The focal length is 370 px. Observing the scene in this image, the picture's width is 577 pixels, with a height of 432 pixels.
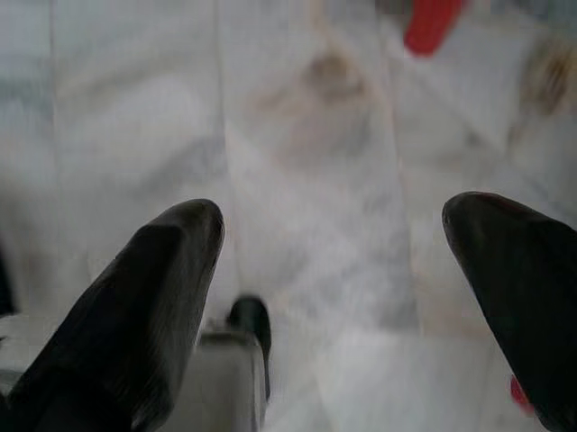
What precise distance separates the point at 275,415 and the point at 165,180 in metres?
0.445

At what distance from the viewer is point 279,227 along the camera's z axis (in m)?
0.635

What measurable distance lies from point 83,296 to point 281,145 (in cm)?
61.2

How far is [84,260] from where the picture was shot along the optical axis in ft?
2.096

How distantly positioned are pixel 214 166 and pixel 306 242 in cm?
21.5

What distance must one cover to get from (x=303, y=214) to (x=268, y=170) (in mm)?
102

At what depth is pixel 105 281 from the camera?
2.44 inches

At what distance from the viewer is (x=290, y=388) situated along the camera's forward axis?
599 mm

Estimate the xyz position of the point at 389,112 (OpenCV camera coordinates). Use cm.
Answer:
(18.8, -18.2, 67.5)

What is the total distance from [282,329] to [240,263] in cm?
13.4

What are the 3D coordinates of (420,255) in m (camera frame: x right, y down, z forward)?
(0.229, 0.078, 0.626)

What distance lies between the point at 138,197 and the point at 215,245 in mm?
610

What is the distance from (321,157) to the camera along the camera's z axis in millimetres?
656

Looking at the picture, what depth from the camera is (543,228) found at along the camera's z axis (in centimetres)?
6.8

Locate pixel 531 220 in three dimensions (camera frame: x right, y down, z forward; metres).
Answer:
(0.049, 0.002, 0.073)

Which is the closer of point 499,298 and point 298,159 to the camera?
point 499,298

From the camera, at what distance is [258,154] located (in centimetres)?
65.6

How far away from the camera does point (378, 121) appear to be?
670 mm

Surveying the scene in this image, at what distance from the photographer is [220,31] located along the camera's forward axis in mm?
704

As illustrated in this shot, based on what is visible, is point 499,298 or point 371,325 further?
point 371,325

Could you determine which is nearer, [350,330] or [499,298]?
[499,298]
